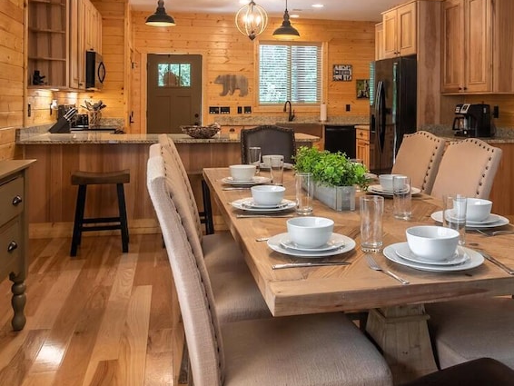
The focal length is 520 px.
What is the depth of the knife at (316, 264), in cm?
132.2
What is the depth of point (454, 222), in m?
1.51
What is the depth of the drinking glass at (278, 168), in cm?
250.4
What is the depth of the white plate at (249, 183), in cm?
263.9
